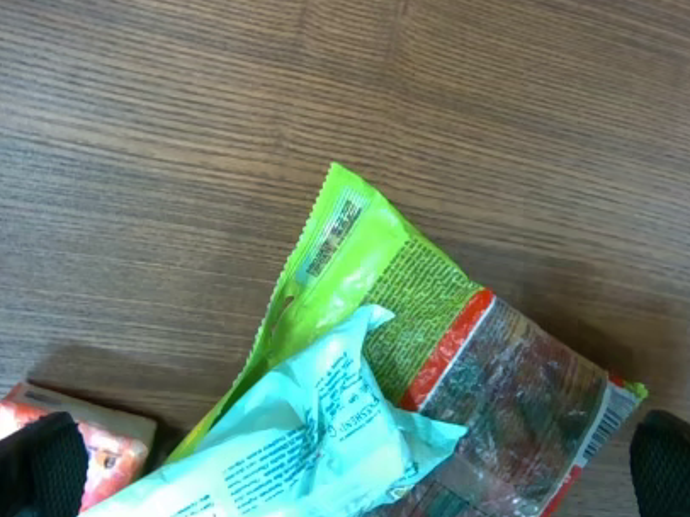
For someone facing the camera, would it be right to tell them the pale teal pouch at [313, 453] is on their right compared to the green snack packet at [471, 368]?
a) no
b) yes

b

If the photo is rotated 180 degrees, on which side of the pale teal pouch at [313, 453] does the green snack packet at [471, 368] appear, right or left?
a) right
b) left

b

